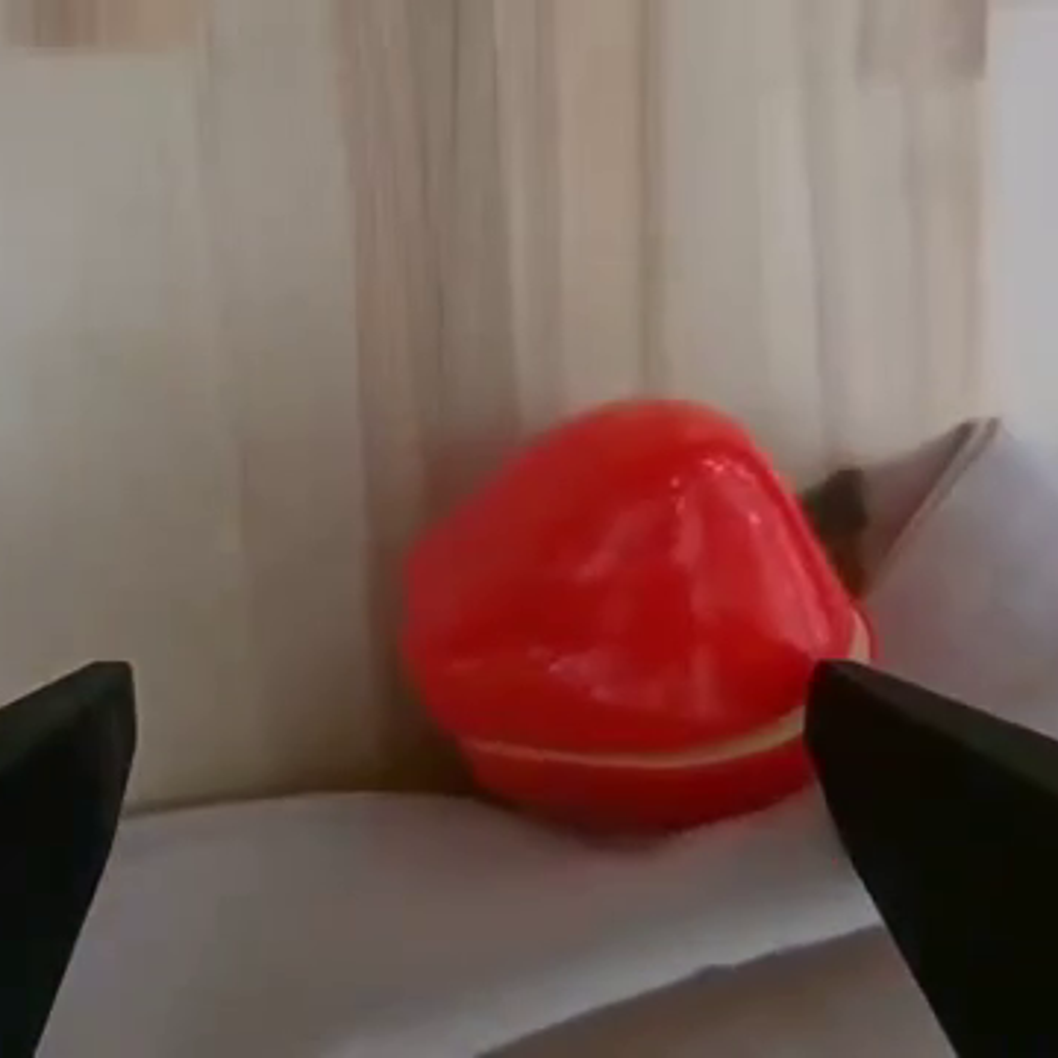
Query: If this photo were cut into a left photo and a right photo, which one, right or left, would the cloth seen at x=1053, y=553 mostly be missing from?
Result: Left.
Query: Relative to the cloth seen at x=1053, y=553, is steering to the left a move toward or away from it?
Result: Away from.
